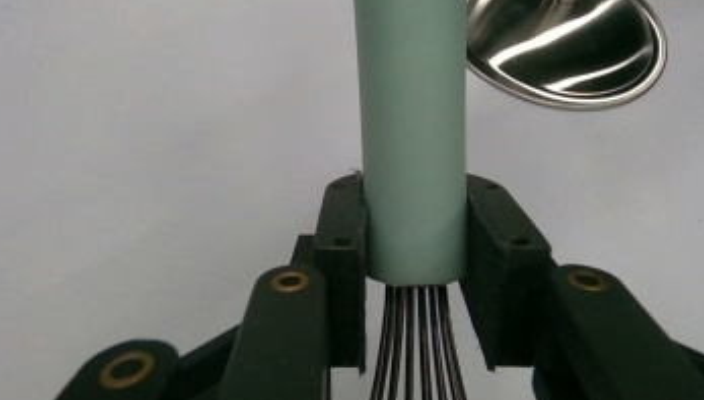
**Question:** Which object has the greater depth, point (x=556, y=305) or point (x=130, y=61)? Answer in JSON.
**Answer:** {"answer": "point (x=130, y=61)"}

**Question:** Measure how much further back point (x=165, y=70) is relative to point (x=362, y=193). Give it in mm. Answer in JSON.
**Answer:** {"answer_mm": 147}

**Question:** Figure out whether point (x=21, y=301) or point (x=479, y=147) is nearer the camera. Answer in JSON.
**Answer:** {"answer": "point (x=21, y=301)"}

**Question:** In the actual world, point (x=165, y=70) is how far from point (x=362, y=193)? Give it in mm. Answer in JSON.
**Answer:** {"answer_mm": 195}

